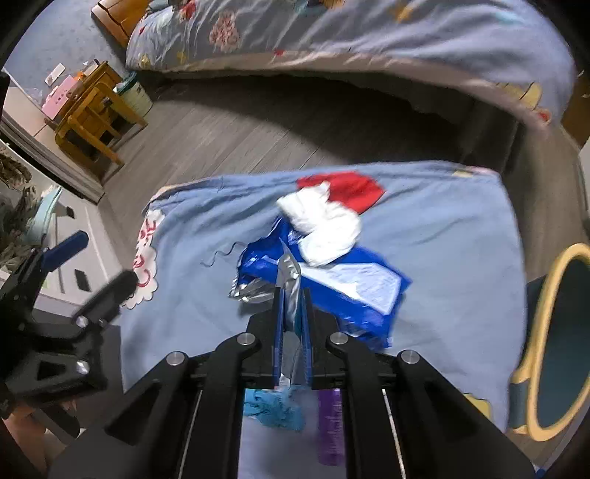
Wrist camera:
Operator: Which way in the image, up or down, should the robot move the purple bottle to put it at the blue wrapper at (350, 284)?
Robot: Up
Operator: Toward which side of the frame must the blue cartoon-print cloth at (443, 228) be moved to get to the crumpled white tissue? Say left or right.
Robot: Left
Operator: Up or down in the image: which way must the silver foil wrapper at (290, 273) move to reach the purple bottle?
Robot: Down
Operator: Is the gripper opening of 9 centimeters wide enough to fit around the crumpled white tissue?
Robot: Yep
